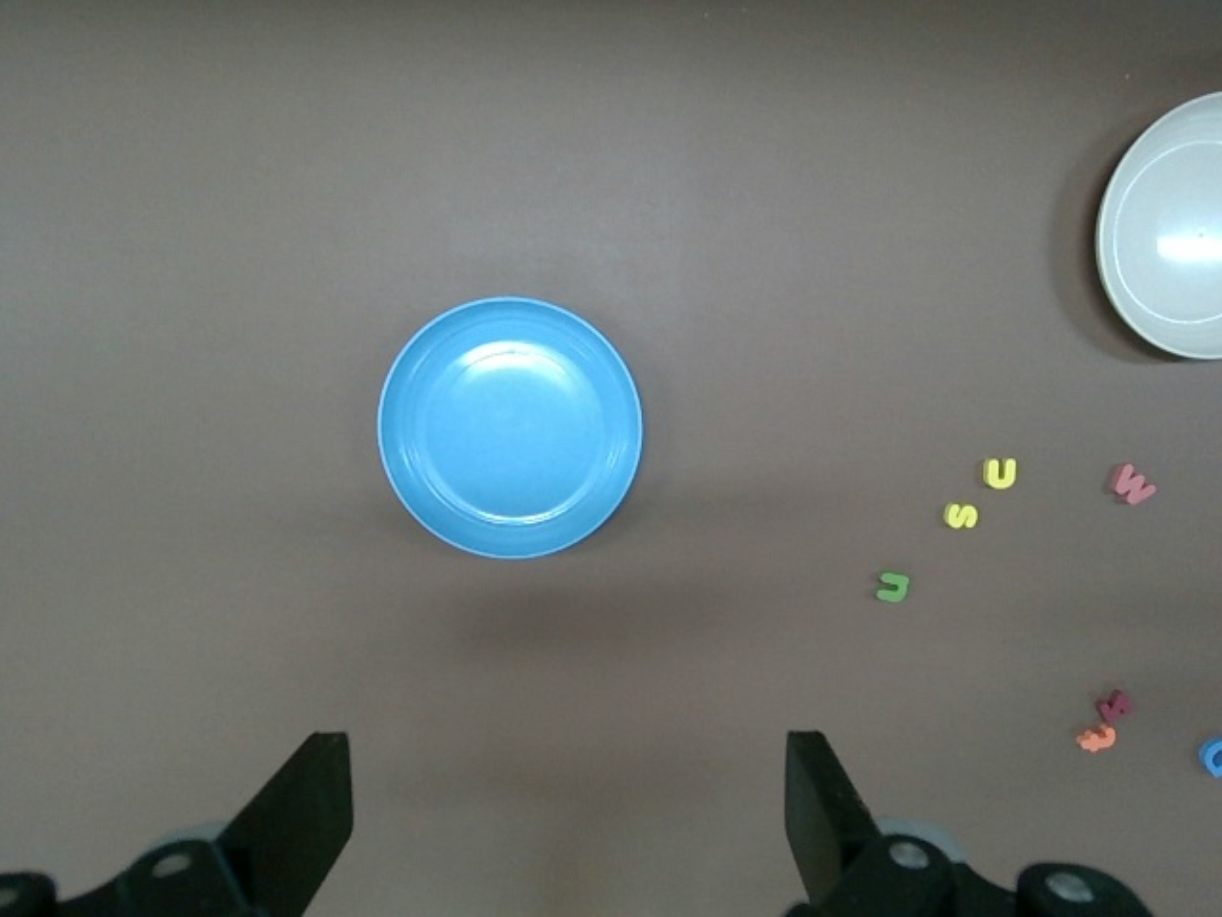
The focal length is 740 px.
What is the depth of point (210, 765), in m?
0.61
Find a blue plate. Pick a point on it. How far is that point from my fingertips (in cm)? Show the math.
Where the fingertips would meet: pixel (570, 746), depth ≈ 16.4 cm
Blue plate: pixel (510, 405), depth ≈ 57.3 cm
Ahead = object depth − fingertip depth = 57.3 − 16.4 = 40.9 cm
Right of the fingertips ≈ -7.2 cm
Down from the fingertips ≈ -10.9 cm
Distance = √(ahead² + right² + down²) = √(40.9² + (-7.2)² + (-10.9)²) = 42.9 cm
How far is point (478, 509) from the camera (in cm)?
58.3
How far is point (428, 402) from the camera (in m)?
0.57
